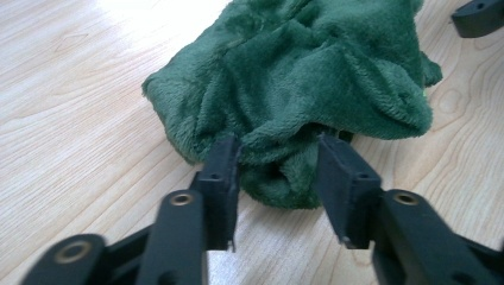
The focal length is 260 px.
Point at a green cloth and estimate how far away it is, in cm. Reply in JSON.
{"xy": [301, 68], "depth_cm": 12.3}
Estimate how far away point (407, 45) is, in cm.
13.0
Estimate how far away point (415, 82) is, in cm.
12.9
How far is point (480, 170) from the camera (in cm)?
14.8
